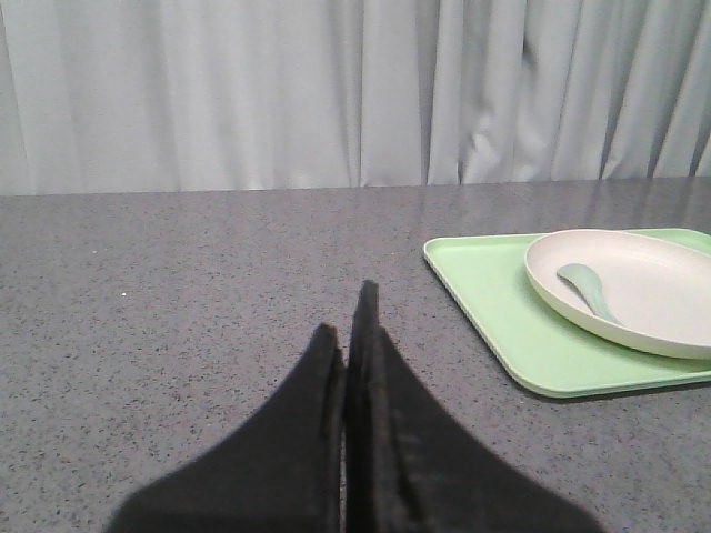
- distance from camera to point (299,369)? In inches, please. Round it. Digits only.
= 4
- Find the distance between point (74,440) and the camera. In inches, please. Round it. Digits only.
= 14
- How far is point (281,239) from where the picture was taken? In inches, please. Round it. Digits only.
= 25
